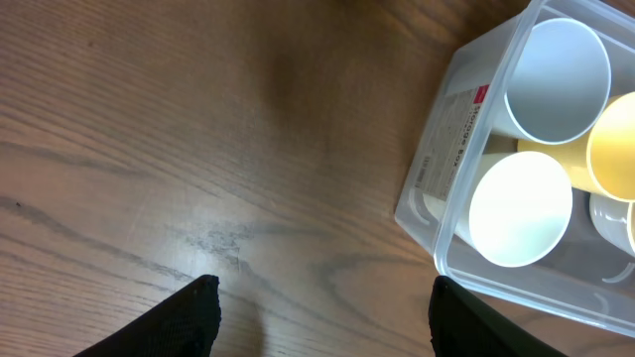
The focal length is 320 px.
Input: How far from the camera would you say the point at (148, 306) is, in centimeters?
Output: 26.3 cm
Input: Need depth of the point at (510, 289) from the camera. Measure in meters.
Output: 0.213 m
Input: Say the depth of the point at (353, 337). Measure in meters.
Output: 0.300 m
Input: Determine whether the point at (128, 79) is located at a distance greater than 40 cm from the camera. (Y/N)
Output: N
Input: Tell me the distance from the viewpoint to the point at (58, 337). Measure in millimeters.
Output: 254 mm
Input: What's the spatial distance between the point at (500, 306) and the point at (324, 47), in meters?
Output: 0.303 m
